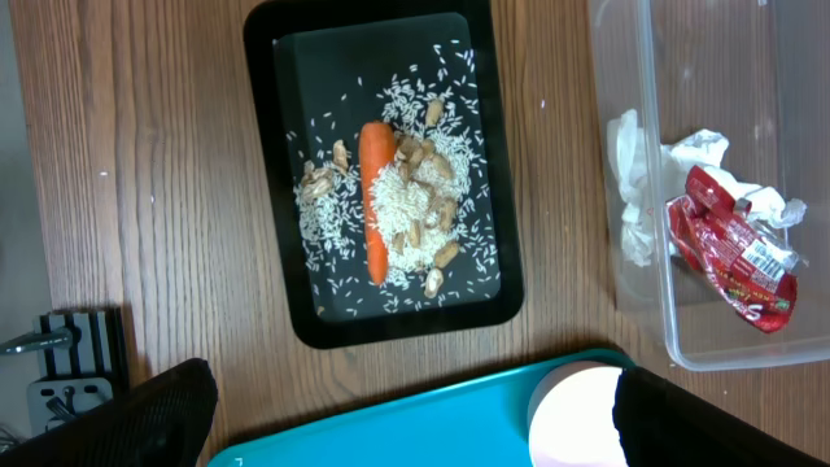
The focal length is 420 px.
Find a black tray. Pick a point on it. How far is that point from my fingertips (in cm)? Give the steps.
Where the fingertips would meet: at (412, 383), depth ≈ 9.5 cm
Black tray: at (278, 20), depth ≈ 34.3 cm
Forward = object depth − fingertip depth = 34.3 − 9.5 = 24.8 cm
Right of the fingertips ≈ -11.2 cm
Down from the fingertips ≈ -20.9 cm
Distance = √(forward² + right² + down²) = √(24.8² + (-11.2)² + (-20.9)²) = 34.3 cm
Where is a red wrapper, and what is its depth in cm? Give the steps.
Location: (724, 248)
Opposite edges: (681, 196), (792, 307)
Apparent size = √((792 − 681)² + (307 − 196)²) = 157 px
Physical size ≈ 11.8 cm
Depth = focal length × physical size / apparent size = 420 × 11.8 / 157 = 31.6 cm
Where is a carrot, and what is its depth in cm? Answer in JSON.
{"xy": [379, 148], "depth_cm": 33.0}
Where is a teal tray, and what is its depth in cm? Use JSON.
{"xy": [457, 426], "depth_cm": 38.1}
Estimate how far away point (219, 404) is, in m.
0.38
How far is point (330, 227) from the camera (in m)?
0.36
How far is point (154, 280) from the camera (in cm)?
36.6
